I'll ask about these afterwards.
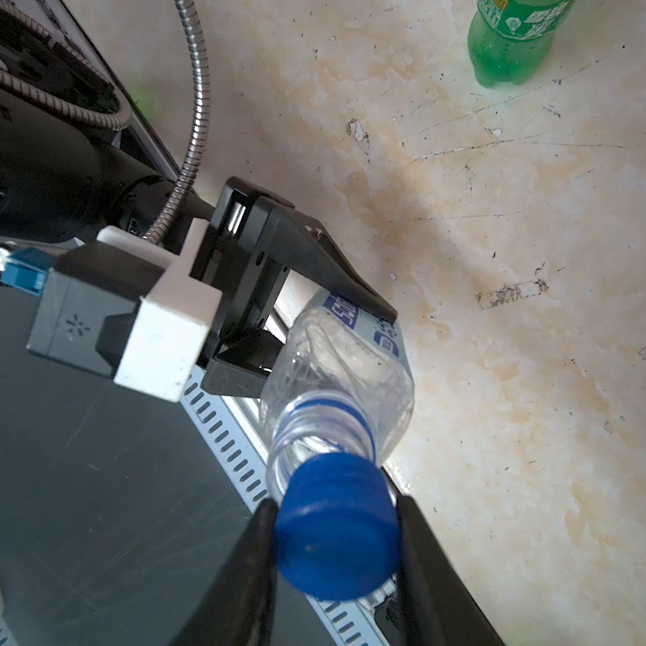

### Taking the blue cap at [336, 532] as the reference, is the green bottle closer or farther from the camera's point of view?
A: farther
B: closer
A: farther

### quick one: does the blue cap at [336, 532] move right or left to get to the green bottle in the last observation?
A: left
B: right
B: right

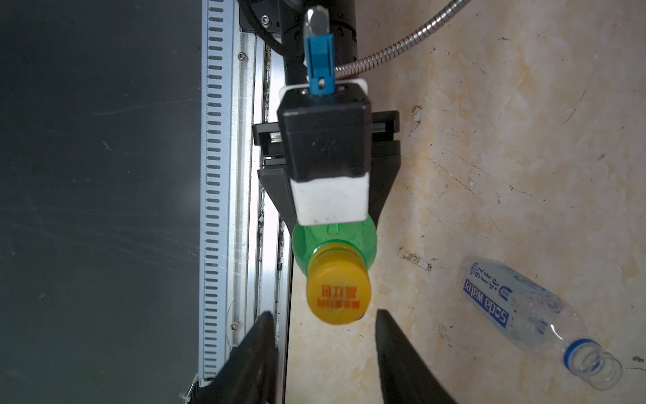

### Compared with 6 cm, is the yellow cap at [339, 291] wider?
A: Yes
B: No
B: No

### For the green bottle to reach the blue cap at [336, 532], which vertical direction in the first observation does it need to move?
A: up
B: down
B: down

